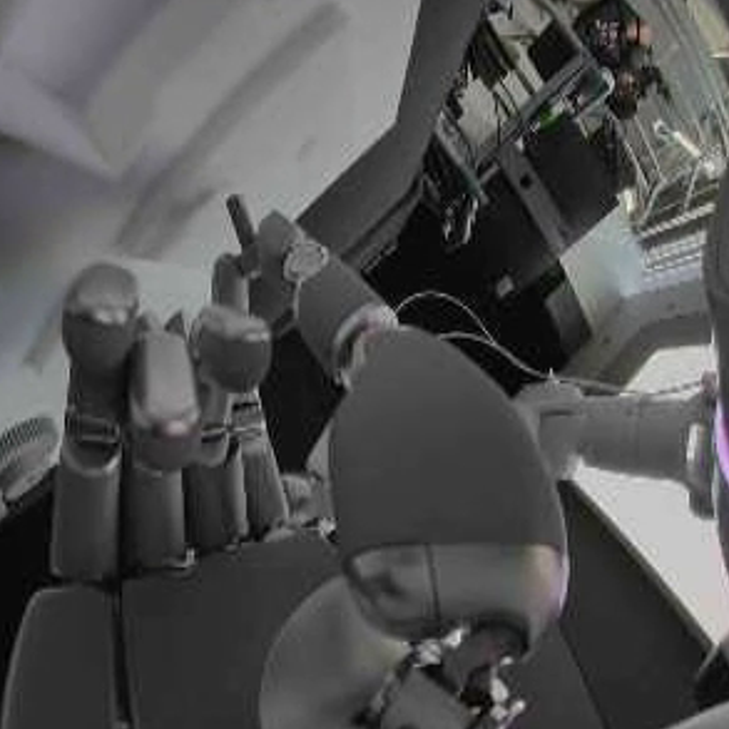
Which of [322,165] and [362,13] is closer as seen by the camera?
[362,13]

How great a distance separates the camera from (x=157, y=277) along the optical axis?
145 millimetres

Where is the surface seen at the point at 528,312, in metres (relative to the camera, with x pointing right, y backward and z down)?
(1.793, -3.462, -0.425)

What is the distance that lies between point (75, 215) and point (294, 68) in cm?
8.8

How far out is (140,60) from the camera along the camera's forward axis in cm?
5.5

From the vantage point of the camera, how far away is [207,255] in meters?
0.173

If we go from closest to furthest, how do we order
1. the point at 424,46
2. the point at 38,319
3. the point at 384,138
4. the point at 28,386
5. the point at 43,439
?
the point at 38,319, the point at 28,386, the point at 43,439, the point at 424,46, the point at 384,138

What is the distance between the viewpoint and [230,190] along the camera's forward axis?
13.7 centimetres

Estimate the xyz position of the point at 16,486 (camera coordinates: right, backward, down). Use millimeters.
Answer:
(-207, -125, 66)

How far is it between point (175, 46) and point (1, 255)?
70 millimetres

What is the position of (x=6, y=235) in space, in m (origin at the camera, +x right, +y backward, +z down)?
(-0.095, -0.052, -0.028)

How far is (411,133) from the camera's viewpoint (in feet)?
1.031

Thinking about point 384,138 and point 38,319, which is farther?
point 384,138

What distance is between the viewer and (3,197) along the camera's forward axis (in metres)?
0.045

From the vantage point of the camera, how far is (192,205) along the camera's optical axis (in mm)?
123

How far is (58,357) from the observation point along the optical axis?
11.5 centimetres

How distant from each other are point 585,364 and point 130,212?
3.871m

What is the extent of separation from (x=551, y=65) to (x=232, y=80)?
4.928ft

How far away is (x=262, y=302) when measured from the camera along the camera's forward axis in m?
0.420

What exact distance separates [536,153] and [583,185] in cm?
18.0

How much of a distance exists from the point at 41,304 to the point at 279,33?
116 mm

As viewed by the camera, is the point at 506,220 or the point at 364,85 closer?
the point at 364,85

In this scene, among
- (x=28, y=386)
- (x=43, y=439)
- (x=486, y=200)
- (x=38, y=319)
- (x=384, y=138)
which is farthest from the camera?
(x=486, y=200)
